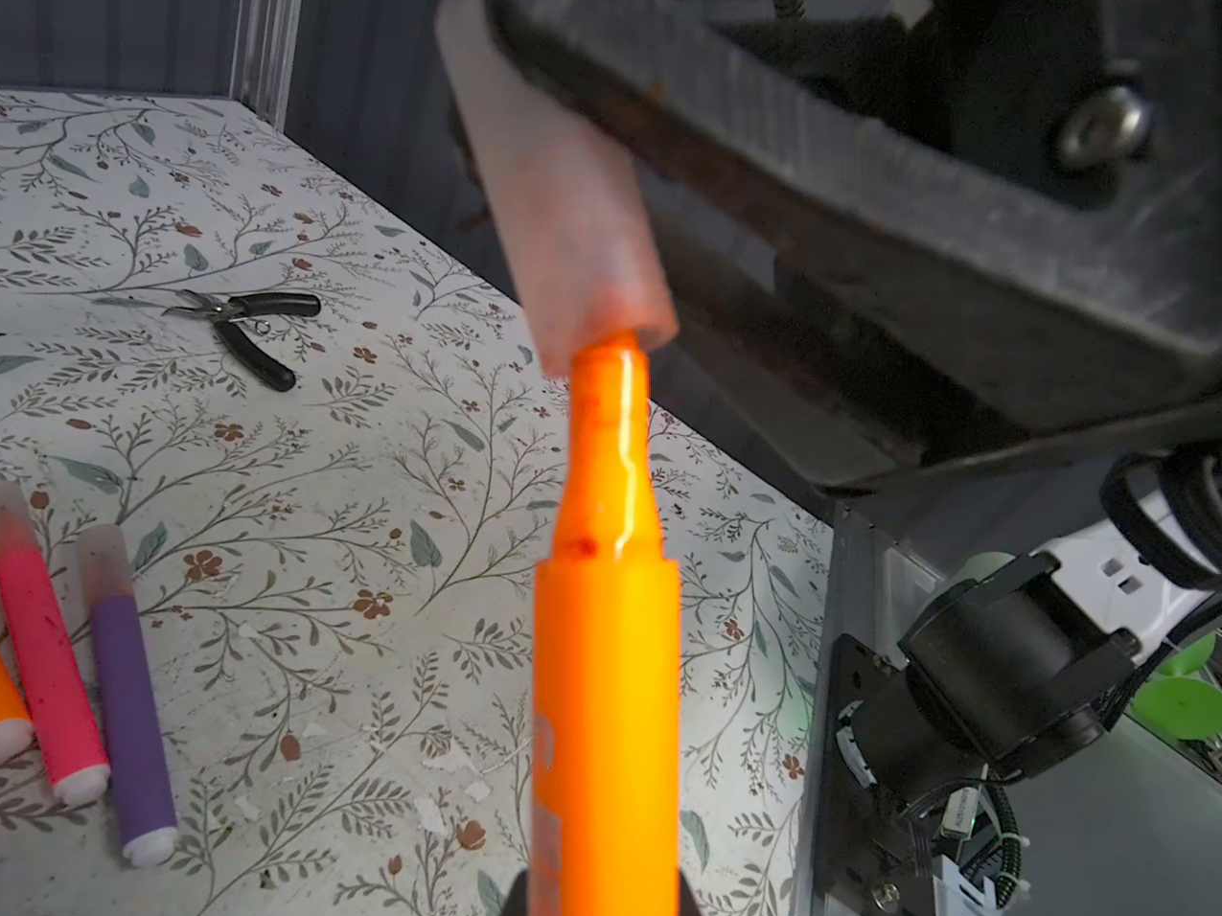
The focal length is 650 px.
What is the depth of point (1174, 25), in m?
0.068
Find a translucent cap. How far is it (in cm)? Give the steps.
Location: (562, 212)
Endpoints: (479, 183), (610, 137)
Apparent size = sqrt((610 - 479)^2 + (183 - 137)^2) = 139 px
Real size ≈ 1.4 cm
Depth = focal length * real size / apparent size = 650 * 1.4 / 139 = 6.5 cm
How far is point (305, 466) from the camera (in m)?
0.360
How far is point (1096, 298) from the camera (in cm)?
6.3
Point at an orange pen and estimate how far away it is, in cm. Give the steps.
Location: (605, 705)
Endpoints: (533, 720), (680, 721)
Apparent size = sqrt((680 - 533)^2 + (721 - 720)^2) = 147 px
Real size ≈ 1.4 cm
Depth = focal length * real size / apparent size = 650 * 1.4 / 147 = 6.2 cm
